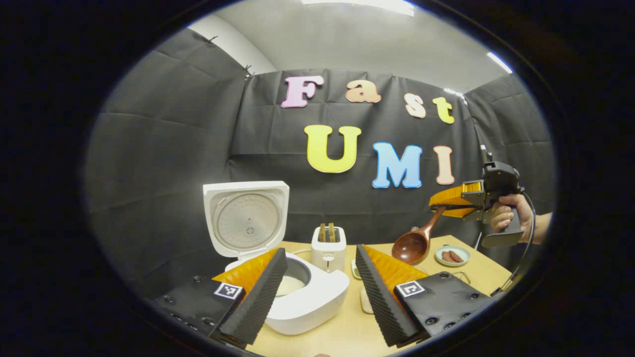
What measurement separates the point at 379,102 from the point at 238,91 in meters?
1.076

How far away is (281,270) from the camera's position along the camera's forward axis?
0.121 meters

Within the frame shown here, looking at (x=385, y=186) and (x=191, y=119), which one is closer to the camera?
(x=191, y=119)

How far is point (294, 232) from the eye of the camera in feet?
3.299

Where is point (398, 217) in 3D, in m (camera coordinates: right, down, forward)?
(0.545, 0.290, 0.956)

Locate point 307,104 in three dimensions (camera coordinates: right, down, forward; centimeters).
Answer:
(-7.6, -59.6, 98.0)

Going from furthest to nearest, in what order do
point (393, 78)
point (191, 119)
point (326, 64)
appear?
point (326, 64), point (393, 78), point (191, 119)

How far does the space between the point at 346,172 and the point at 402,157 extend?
1.301 ft

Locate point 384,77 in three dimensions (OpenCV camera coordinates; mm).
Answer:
(529, -932, 922)

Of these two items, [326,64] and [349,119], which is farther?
[326,64]

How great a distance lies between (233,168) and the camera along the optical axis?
991 millimetres

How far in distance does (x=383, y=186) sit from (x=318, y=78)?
3.328 ft

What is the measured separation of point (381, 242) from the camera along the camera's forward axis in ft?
3.228

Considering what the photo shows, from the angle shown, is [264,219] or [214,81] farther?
[214,81]

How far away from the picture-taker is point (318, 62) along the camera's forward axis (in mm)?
1922

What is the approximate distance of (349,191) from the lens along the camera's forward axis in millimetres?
975

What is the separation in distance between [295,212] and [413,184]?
2.686ft

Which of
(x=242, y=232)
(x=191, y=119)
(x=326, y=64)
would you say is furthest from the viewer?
(x=326, y=64)

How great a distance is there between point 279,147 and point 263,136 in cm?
15.3

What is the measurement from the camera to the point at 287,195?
1.613 ft

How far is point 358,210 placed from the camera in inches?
38.57

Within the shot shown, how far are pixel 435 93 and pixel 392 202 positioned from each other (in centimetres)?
112.6

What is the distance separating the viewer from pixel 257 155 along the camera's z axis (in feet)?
3.229
